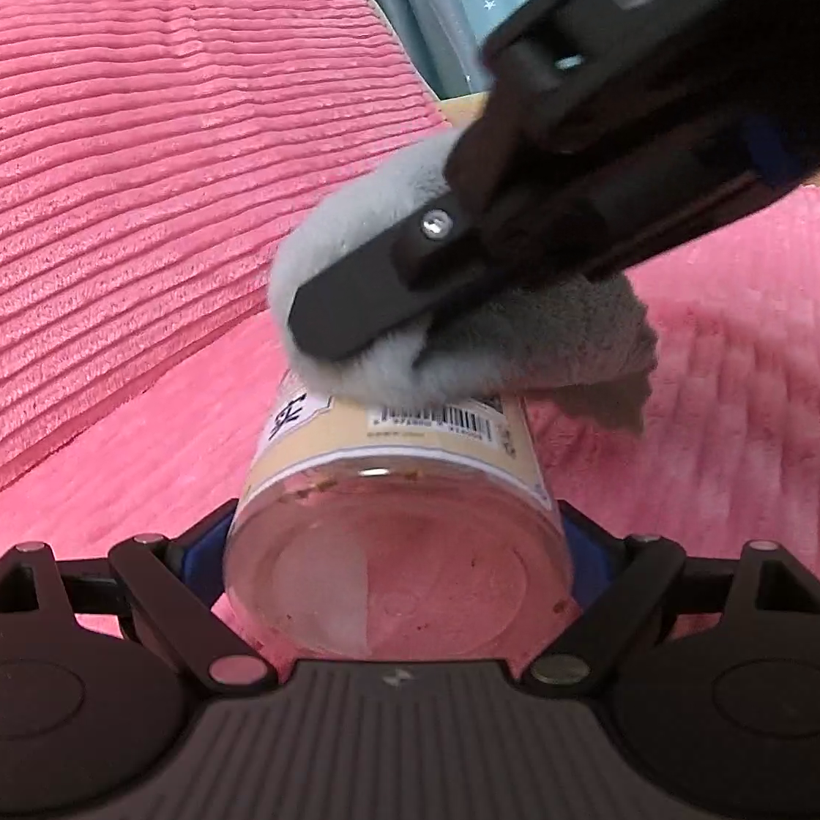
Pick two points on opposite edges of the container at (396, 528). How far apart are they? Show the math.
True span ≈ 7.0 cm
Edge pixels: (235, 512), (567, 546)
Span in the image = sqrt((567 - 235)^2 + (546 - 512)^2) = 334 px
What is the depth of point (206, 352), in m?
0.425
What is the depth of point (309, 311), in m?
0.115
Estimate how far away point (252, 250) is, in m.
0.466
